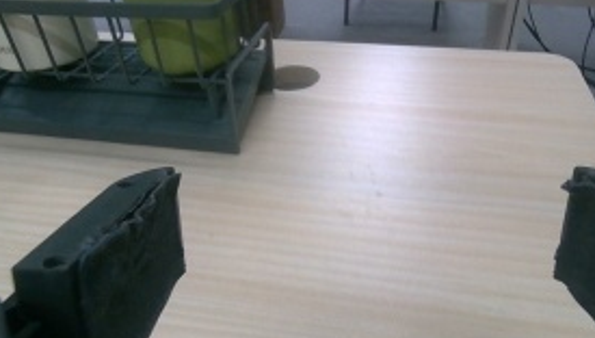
Which of these is closer to the viewer: the surface at (368, 332) or the surface at (275, 248)?
the surface at (368, 332)
Is the surface at (230, 230) in excess of 0.12 meters from the lens? Reply YES or NO.
YES
distance from camera to the surface at (511, 22), in meters?
1.493 meters
What's the z-distance of the surface at (412, 63) from the camera, in meters?
0.432 meters
Okay, the surface at (226, 92) versus the surface at (464, 332): which one's closer to the camera?
the surface at (464, 332)
Based on this photo, what's the distance between the surface at (464, 332) and the surface at (226, 92), in meters?
0.207 meters
